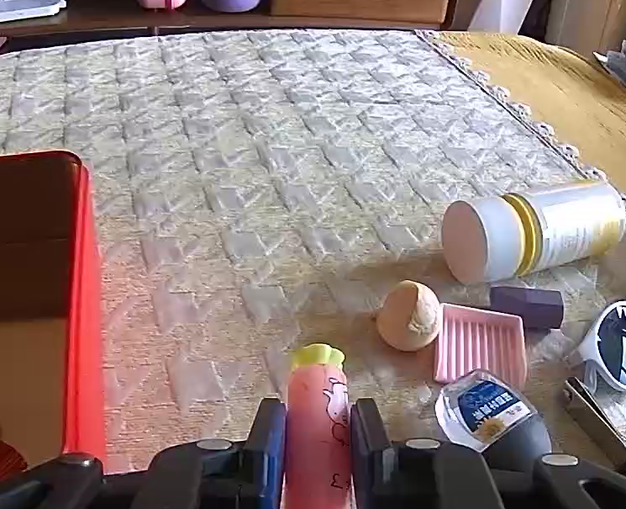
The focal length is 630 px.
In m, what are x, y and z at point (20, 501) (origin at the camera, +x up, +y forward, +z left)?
(-0.037, 0.082, 0.044)

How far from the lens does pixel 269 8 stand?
1.610 meters

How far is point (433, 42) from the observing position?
0.627 meters

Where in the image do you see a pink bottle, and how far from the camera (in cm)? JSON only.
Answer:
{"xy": [321, 452], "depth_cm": 13.9}

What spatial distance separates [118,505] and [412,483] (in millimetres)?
47

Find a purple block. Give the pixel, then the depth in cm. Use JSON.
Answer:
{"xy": [527, 307], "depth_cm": 30.0}

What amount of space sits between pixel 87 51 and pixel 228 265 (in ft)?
0.980

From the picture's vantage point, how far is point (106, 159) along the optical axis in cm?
39.5

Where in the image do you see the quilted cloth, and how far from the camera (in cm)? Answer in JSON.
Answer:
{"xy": [239, 157], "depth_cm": 41.1}

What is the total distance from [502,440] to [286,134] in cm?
27.4

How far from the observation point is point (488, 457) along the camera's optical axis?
0.233m

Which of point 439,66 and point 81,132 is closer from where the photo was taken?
point 81,132

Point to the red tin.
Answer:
(84,309)

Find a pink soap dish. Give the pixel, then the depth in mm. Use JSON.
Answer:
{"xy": [481, 345], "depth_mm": 291}

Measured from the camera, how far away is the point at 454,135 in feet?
1.529

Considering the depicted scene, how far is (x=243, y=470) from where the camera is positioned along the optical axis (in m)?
0.108

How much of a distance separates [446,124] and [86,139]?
27.0 cm

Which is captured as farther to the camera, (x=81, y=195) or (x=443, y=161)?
(x=443, y=161)

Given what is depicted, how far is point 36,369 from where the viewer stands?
0.256 meters

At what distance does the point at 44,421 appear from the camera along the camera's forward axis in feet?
0.775

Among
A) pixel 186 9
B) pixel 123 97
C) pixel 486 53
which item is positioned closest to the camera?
pixel 123 97

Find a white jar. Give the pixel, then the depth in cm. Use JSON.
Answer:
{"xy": [533, 229], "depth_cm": 30.9}

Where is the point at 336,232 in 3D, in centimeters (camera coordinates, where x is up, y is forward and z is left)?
(1.2, 35.6, -1.3)
